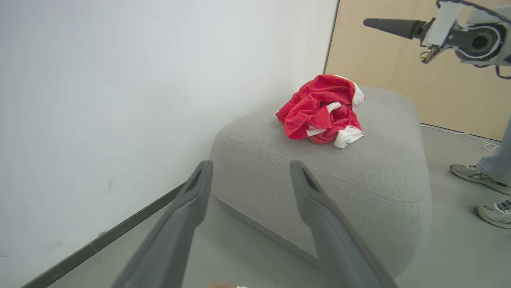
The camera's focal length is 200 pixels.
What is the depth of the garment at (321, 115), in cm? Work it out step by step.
Actual size ~ 15.1 cm
Edge pixels: (317, 143), (329, 74)
Apparent size = sqrt((329 - 317)**2 + (143 - 74)**2) = 70 px
Depth = focal length * actual size / apparent size = 200 * 15.1 / 70 = 43.1 cm
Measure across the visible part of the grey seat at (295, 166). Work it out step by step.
Actual size ~ 51.2 cm
Edge pixels: (210, 152), (430, 190)
Apparent size = sqrt((430 - 210)**2 + (190 - 152)**2) = 223 px
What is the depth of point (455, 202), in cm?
78.4
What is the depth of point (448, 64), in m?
1.340
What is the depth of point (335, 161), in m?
0.408
